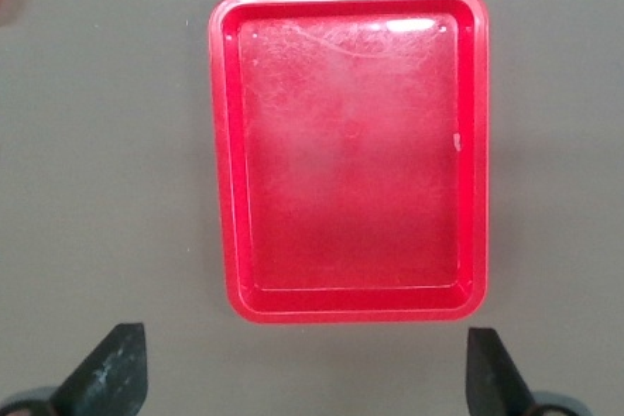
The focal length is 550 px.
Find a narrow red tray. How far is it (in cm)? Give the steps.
Pixel: (352, 92)
Edge pixels: (218, 157), (487, 151)
Size in pixels = sqrt((487 - 218)^2 + (157 - 151)^2) = 269 px
Physical size ≈ 26.4 cm
Depth = focal length * physical size / size in pixels = 550 * 26.4 / 269 = 54.0 cm
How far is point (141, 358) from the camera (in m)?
0.148
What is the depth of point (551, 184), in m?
0.561
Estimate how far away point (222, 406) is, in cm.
61.2
